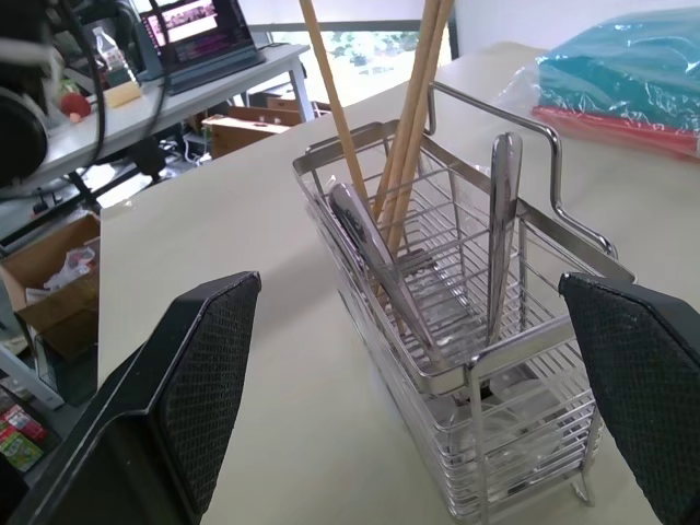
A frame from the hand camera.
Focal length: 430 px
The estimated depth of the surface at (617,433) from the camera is 0.079 meters.
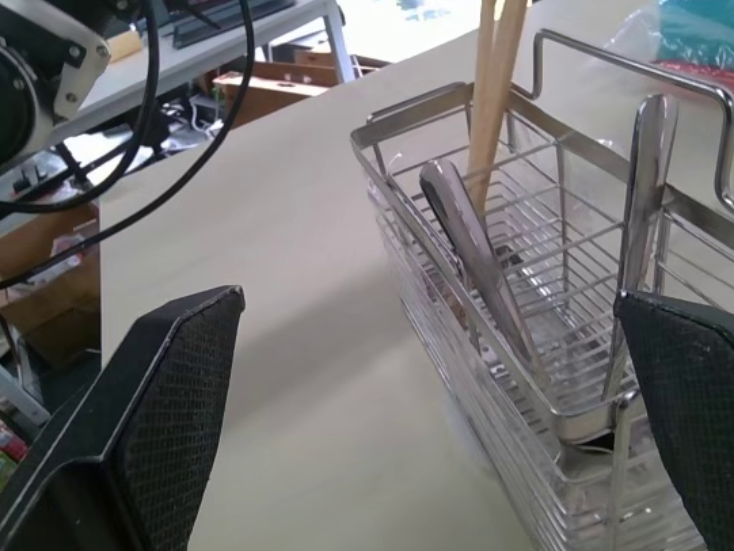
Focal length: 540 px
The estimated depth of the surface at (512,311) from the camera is 0.194 meters.
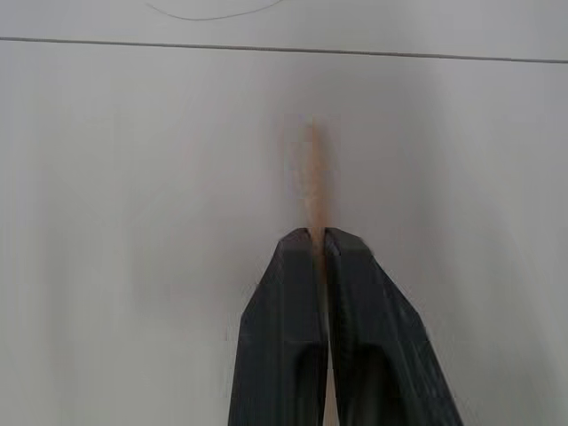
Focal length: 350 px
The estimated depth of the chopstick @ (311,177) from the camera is 0.115 meters.
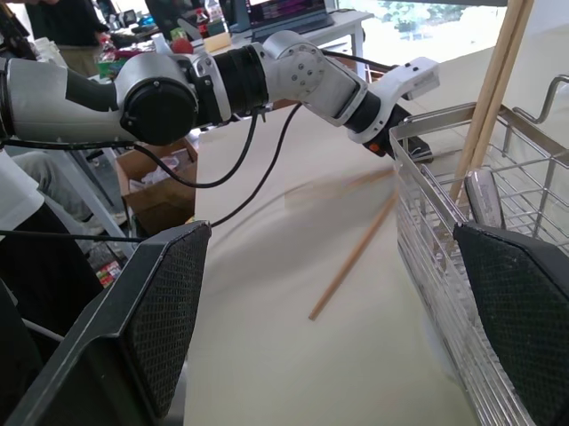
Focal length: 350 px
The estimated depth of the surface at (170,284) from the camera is 0.072 meters.
